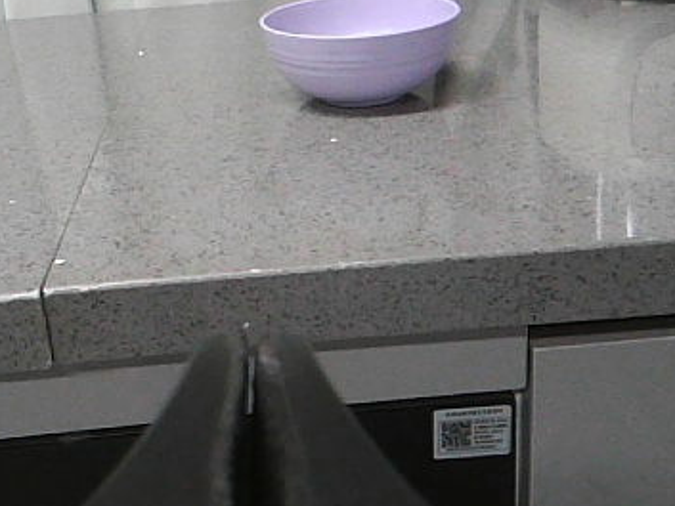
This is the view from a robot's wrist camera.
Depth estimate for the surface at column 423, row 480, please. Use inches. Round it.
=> 21
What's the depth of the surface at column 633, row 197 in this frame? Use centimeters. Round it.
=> 49
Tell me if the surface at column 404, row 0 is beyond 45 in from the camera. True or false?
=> false
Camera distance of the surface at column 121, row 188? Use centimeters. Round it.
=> 54
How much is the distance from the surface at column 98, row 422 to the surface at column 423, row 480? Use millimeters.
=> 172
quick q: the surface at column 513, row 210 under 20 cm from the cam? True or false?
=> false
